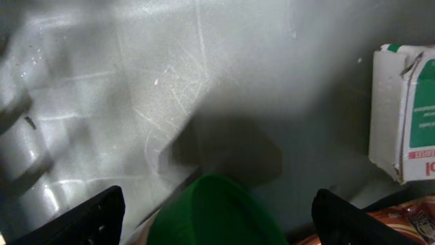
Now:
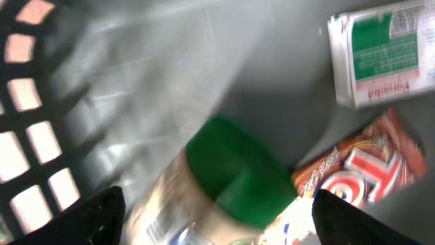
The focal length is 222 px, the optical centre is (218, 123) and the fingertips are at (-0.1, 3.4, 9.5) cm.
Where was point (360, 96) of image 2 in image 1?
[413, 169]
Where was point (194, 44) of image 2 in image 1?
[177, 57]
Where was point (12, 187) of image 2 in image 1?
out of view
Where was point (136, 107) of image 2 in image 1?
[94, 134]
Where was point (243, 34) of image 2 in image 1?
[248, 51]
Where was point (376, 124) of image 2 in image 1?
[420, 204]
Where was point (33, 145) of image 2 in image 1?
out of view
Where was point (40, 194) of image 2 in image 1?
out of view
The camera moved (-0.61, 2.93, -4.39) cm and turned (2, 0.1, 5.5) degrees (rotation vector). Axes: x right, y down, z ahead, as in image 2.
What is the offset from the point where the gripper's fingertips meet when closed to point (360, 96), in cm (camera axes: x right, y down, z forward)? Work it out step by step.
Match in image 1: (413, 169)
Lens distortion: small
Corrected for the turn = (413, 169) rotated by (-2, -0.1, -5.5) degrees = (417, 158)
Parallax in y = 158 - 96 = 62 px
Pixels from centre = 158 - 123 = 35 px
Depth = (focal length * move down - pixels from centre * move ahead) / parallax = (222 * 2.93 - 35 * (-4.39)) / 62 = (650.46 - (-153.65)) / 62 = 804.11 / 62 = 13.0 cm
Right of the camera = (x - centre x) * depth / focal length = (360 - 218) * 13.0 / 222 = 8.3 cm
Down from the camera = (y - centre y) * depth / focal length = (96 - 123) * 13.0 / 222 = -1.6 cm
Offset = (right, down, depth) - fingertips = (8.3, -1.6, 13.0) - (-0.1, 3.4, 9.5) = (8.4, -5.0, 3.5) cm
Between the fingers? no
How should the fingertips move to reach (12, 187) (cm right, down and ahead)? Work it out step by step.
Match in image 1: out of view, so can't triangulate
Depth by eye ≈ 12.6 cm
Right of the camera ≈ -11.9 cm
Down from the camera ≈ 3.7 cm
Offset = (right, down, depth) - fingertips = (-11.9, 3.7, 12.6) - (-0.1, 3.4, 9.5) = (-11.8, 0.3, 3.1) cm
Between the fingers? no
